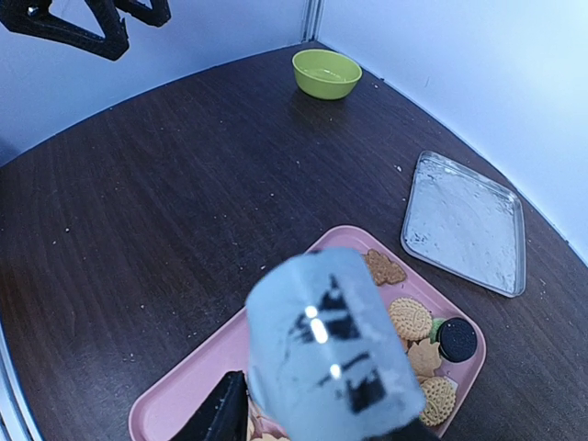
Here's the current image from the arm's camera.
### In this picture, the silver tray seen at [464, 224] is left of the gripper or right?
right

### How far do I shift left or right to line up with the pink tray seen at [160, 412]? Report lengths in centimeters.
11.9 left

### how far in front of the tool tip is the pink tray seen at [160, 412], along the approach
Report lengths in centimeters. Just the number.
6.4

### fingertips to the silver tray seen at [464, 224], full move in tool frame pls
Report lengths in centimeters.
21.7 right, 7.1 down, 27.7 forward

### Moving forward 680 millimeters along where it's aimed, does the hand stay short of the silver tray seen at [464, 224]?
Nope

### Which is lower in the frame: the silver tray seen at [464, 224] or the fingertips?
The fingertips

